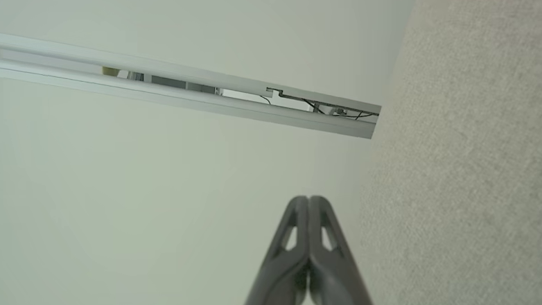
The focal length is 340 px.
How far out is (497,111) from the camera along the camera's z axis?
191 millimetres

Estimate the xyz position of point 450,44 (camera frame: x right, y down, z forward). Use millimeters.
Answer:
(140, -85, 271)

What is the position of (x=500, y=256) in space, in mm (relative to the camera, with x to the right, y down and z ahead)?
(120, 53, 160)

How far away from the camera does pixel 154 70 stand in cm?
75.8

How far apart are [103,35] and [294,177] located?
470 mm

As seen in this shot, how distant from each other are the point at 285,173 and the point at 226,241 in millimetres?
238

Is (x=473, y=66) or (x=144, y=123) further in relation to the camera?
(x=144, y=123)

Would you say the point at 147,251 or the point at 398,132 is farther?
the point at 147,251

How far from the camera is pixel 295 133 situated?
2.610 feet

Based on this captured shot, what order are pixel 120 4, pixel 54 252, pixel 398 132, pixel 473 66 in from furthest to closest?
pixel 54 252 > pixel 120 4 > pixel 398 132 > pixel 473 66

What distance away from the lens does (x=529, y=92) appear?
0.171 metres

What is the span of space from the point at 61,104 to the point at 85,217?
0.853 feet

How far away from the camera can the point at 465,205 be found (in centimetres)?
19.7

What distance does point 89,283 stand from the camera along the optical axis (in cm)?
90.0

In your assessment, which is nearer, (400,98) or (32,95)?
(400,98)

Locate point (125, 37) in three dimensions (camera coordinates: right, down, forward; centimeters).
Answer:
(-27.7, -21.5, 74.2)

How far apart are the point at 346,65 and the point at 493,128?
23.18 inches

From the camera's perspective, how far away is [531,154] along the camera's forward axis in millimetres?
158

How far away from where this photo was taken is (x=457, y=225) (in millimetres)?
200

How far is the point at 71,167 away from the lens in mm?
813

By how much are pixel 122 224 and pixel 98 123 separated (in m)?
0.242

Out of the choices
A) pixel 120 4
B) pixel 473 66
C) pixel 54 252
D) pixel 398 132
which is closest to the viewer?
pixel 473 66

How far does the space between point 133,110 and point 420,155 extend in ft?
2.159
